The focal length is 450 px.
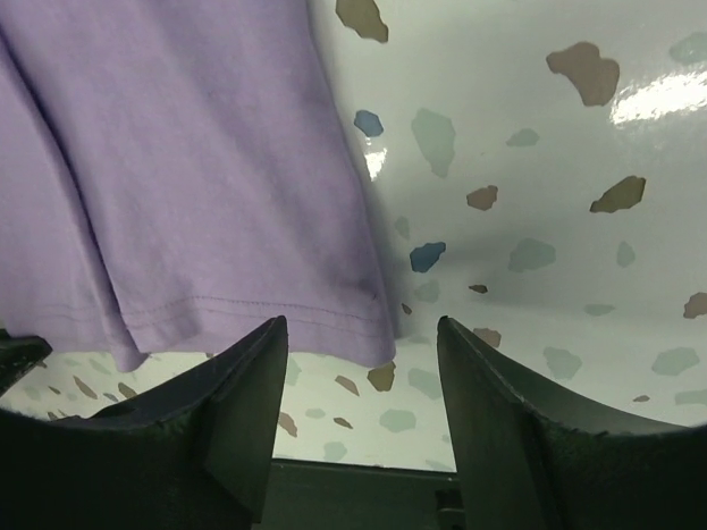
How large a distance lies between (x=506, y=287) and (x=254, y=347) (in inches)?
3.48

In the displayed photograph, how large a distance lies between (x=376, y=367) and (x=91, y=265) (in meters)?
0.131

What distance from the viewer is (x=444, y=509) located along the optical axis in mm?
216

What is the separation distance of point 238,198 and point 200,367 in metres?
0.086

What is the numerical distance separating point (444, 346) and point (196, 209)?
0.113 meters

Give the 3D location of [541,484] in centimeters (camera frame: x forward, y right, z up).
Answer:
(6.0, 2.6, -3.0)

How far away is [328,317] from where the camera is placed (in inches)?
6.95

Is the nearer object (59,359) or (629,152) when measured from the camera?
(629,152)

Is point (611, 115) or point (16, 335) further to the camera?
point (16, 335)

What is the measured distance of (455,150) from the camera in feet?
0.439

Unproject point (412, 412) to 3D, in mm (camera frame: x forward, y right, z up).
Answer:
(200, 27, -67)

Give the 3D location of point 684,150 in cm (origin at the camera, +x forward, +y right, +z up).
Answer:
(11.3, 8.6, 3.0)

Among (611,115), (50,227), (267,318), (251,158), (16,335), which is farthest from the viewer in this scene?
(16,335)

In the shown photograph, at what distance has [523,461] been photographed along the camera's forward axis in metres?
0.066

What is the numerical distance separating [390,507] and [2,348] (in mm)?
234

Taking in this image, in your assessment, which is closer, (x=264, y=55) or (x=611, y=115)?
(x=611, y=115)

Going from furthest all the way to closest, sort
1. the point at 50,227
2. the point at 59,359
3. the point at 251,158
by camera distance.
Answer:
1. the point at 59,359
2. the point at 50,227
3. the point at 251,158

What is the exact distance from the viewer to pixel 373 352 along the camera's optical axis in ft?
0.571

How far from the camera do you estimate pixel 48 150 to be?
0.589 ft

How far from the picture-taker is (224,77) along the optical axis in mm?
147

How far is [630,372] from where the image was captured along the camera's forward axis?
0.152 m

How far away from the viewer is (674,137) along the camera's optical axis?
0.369ft

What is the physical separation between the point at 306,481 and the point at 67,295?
167 millimetres
